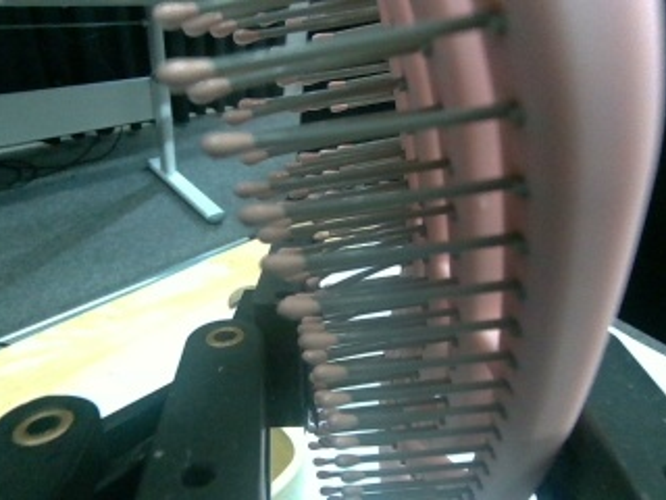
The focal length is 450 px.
- Please determine how far apart the spot at pixel 71,155 and the spot at pixel 127,61 are. I need it in feet.
- 1.6 feet
- What's the additional depth of the spot at pixel 173,344 compared with the spot at pixel 556,448? I need it in feet.
- 1.1 feet
- Of the spot at pixel 567,367 and the spot at pixel 127,61, which lies nearer to the camera?
- The spot at pixel 567,367
- What is the distance between the camera and the spot at pixel 71,155? I need it in feet.
- 6.1 feet
- the camera and the spot at pixel 223,223 less than 8 feet apart? (Y/N)
- Y
- How far from the camera would you say the spot at pixel 152,211 is? I need it in feet.
- 5.3 feet
